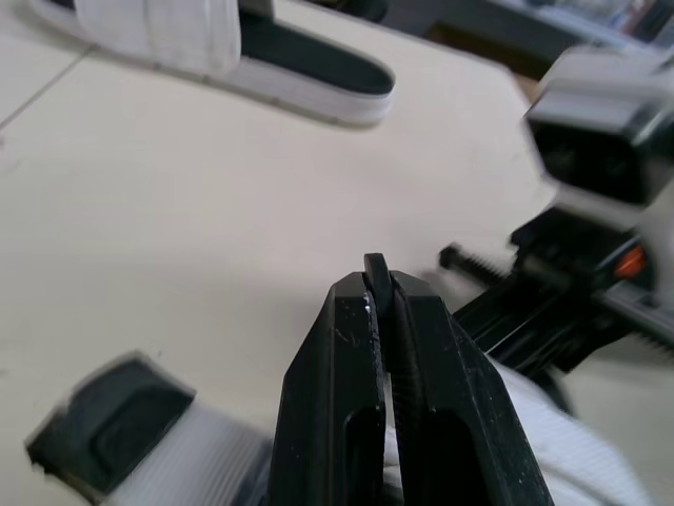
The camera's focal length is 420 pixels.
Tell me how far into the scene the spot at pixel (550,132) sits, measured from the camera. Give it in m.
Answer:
0.139 meters.
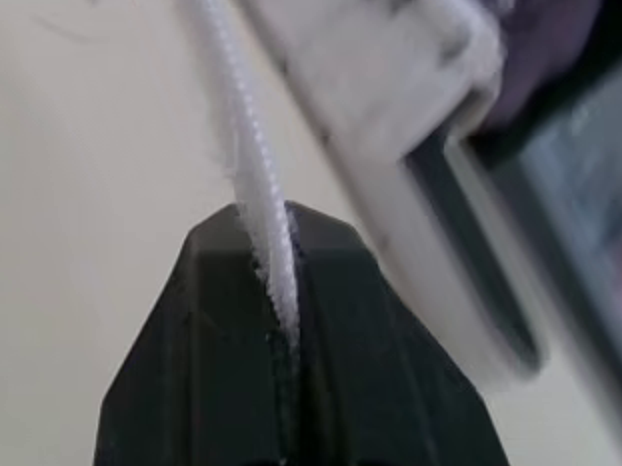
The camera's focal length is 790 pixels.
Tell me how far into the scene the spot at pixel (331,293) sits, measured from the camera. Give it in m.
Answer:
0.073 meters.
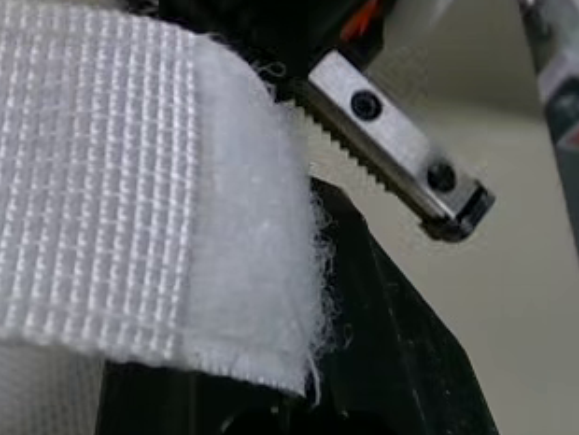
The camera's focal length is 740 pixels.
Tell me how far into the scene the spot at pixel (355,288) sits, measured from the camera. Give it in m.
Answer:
0.069 meters.
